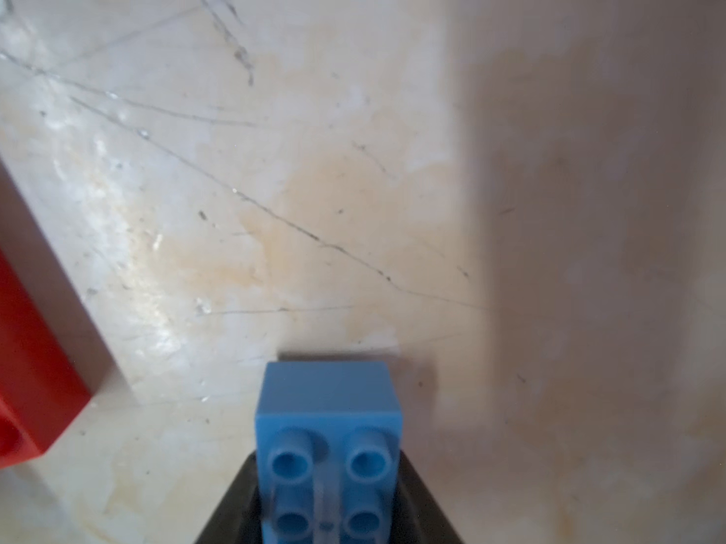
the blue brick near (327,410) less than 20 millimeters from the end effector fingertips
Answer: No.
